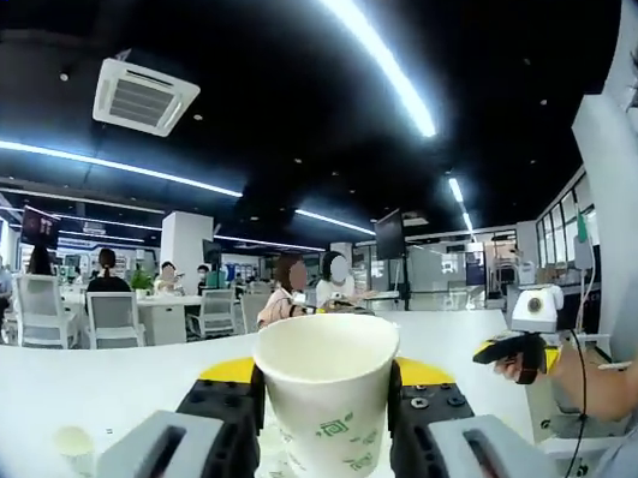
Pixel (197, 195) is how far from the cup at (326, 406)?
Best guess: 5.10 m.

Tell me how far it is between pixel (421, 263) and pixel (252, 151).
About 4.63 m.

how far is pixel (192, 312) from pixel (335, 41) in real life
Estimated: 3.21 m.

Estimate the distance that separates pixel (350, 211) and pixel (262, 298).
About 4.14 m apart.

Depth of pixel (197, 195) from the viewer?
About 4.50 m.

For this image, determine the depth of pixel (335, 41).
It's 1.49 m away.

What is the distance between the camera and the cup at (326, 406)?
It's roughly 0.08 m from the lens.

